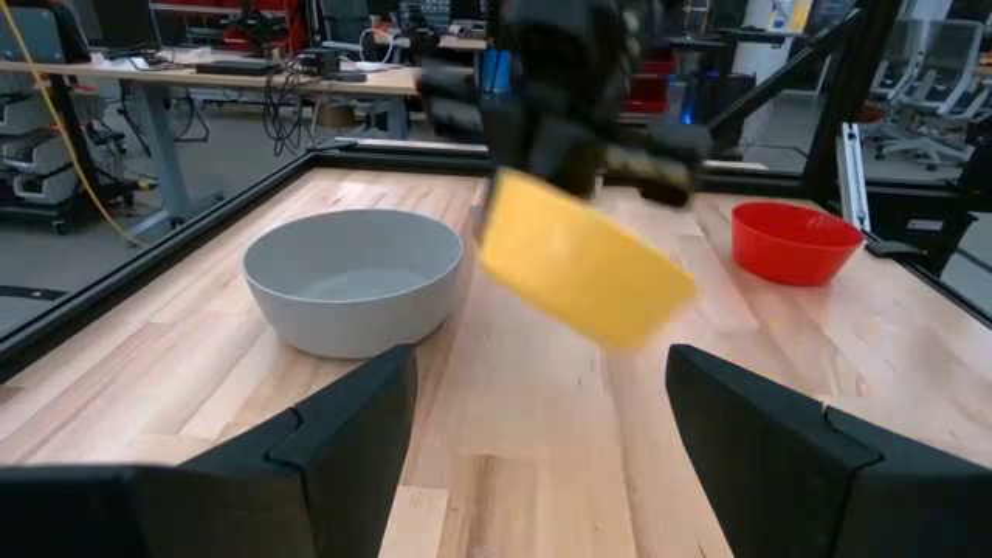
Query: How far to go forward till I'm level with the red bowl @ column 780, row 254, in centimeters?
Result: 35.3
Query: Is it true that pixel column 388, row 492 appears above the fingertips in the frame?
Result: nope
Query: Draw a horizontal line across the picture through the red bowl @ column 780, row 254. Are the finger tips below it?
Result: yep
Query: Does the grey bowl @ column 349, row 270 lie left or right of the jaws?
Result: left
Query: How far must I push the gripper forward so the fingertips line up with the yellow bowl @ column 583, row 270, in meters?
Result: 0.084
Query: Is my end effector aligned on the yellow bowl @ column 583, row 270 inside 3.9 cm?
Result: yep
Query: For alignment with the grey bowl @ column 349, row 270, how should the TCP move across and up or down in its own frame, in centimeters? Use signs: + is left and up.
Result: [14.5, -8.5]
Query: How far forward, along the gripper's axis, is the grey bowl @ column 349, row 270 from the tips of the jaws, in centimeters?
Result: 32.3
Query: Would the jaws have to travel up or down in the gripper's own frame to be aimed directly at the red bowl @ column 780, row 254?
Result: down
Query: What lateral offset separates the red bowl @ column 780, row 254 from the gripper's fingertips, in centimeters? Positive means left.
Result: -25.2
